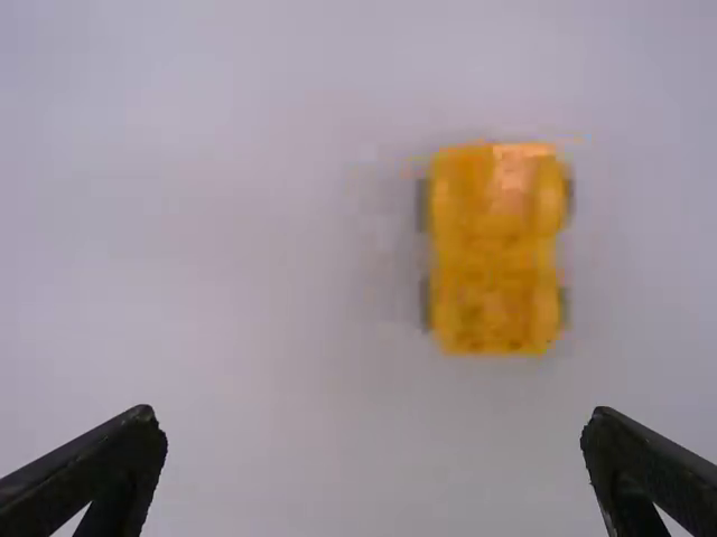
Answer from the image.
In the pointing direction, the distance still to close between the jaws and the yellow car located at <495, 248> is 10cm.
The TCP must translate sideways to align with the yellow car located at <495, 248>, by 5cm to the right.
